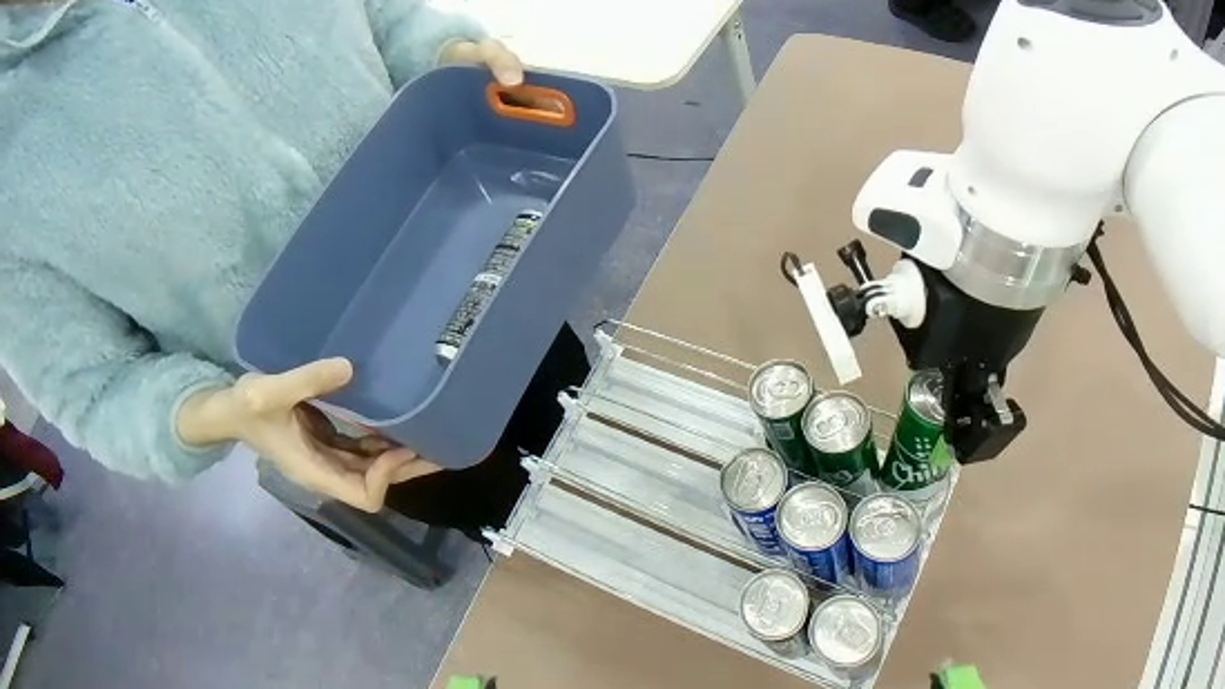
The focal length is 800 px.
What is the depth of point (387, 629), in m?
1.720
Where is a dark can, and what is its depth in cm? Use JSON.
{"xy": [811, 509], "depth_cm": 57.2}
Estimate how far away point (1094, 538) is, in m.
0.659
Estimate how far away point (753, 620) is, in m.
0.567
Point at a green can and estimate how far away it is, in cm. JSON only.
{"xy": [920, 462], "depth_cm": 58.5}
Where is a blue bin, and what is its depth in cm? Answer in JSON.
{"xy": [380, 264], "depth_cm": 60.7}
